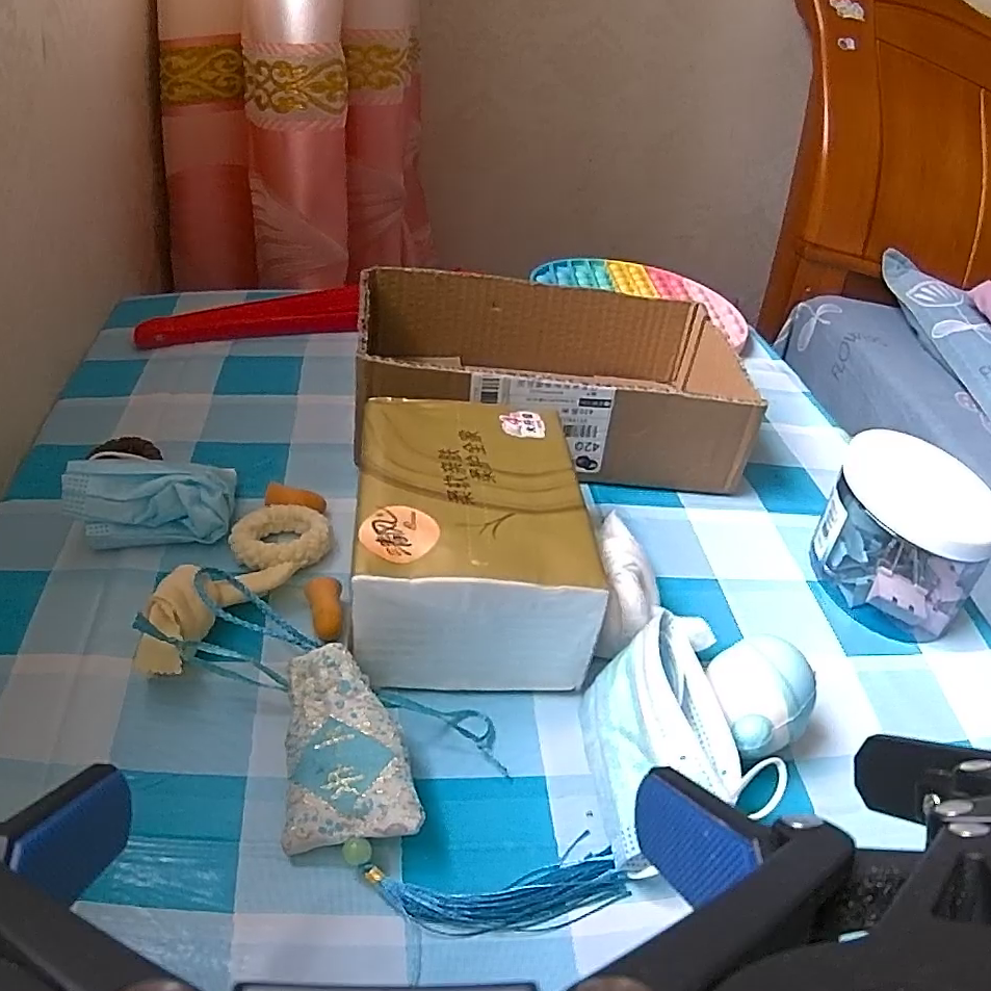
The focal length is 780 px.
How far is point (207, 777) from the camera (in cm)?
28.1
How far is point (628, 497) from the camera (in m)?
0.42
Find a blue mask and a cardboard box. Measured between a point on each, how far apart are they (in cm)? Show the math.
Blue mask: pixel (130, 503), depth ≈ 35.8 cm
Cardboard box: pixel (621, 414), depth ≈ 39.3 cm
Gap in the image plane ≈ 25.4 cm
Depth gap = 39.3 - 35.8 = 3.5 cm
Total distance = sqrt(gap in the image plane^2 + depth gap^2) = sqrt(25.4^2 + 3.5^2) = 25.6 cm
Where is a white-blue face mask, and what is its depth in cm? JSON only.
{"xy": [650, 709], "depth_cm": 25.7}
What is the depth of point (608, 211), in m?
1.20
